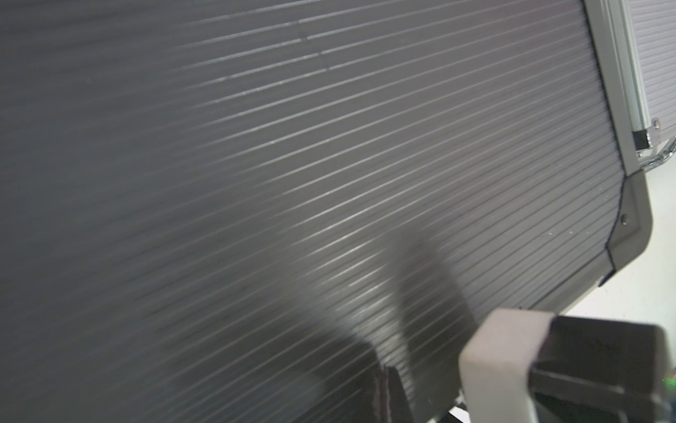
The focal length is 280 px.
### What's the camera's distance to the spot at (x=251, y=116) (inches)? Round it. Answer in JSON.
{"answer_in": 3}

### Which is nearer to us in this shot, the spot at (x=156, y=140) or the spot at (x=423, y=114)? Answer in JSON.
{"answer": "spot at (x=156, y=140)"}

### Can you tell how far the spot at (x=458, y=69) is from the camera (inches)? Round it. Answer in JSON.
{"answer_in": 4}

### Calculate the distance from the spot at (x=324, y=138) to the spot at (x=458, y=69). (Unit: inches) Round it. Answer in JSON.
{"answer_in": 2}

